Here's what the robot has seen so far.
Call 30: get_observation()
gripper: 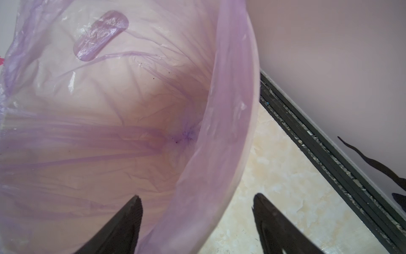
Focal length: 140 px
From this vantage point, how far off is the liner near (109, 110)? The liner near (109, 110) sits about 229 millimetres away.
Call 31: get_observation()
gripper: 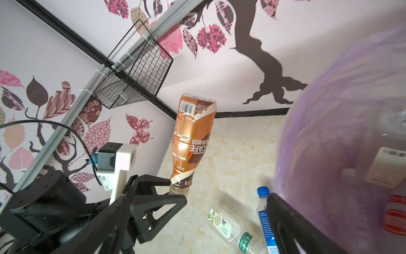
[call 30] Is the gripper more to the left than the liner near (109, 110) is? No.
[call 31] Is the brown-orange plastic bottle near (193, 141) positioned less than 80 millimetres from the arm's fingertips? No.
